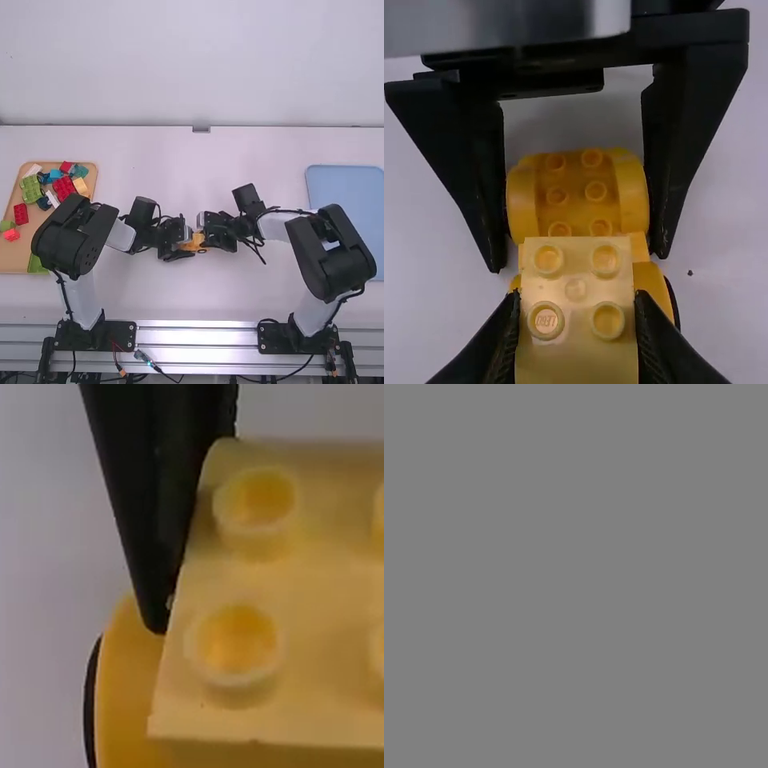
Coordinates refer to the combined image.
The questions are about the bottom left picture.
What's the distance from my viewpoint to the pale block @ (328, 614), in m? 0.072 metres
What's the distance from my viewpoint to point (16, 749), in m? 0.121 metres
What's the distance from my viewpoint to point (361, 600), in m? 0.072 metres
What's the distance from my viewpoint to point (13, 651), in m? 0.133 metres
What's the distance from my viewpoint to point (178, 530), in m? 0.078 metres
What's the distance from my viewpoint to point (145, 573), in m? 0.079 metres
